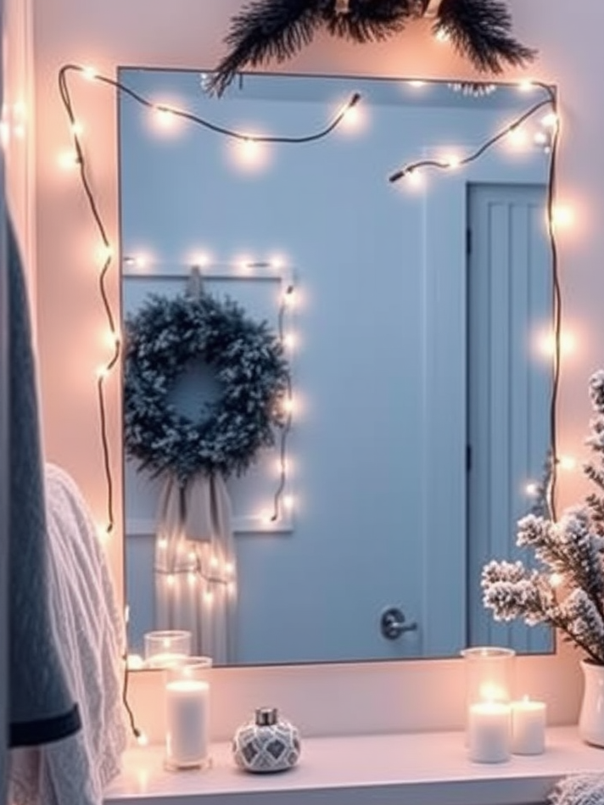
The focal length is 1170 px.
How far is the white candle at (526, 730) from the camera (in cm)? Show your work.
Endpoints: (527, 697), (527, 756)
Physical size: about 11.9 cm
Apparent size = 756 - 697 = 59 px
Depth = focal length * physical size / apparent size = 1170 * 11.9 / 59 = 236.0 cm
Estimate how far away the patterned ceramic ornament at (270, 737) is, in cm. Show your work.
Endpoints: (232, 743), (301, 743)
Physical size: about 13.0 cm
Apparent size = 301 - 232 = 69 px
Depth = focal length * physical size / apparent size = 1170 * 13.0 / 69 = 220.4 cm
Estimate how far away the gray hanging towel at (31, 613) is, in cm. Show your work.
Endpoints: (11, 222), (14, 749)
Physical size: about 36.5 cm
Apparent size = sqrt((14 - 11)^2 + (749 - 222)^2) = 527 px
Depth = focal length * physical size / apparent size = 1170 * 36.5 / 527 = 81.0 cm
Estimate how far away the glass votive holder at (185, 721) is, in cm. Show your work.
Endpoints: (189, 656), (186, 770)
Physical size: about 21.7 cm
Apparent size = sqrt((189 - 186)^2 + (770 - 656)^2) = 114 px
Depth = focal length * physical size / apparent size = 1170 * 21.7 / 114 = 222.7 cm
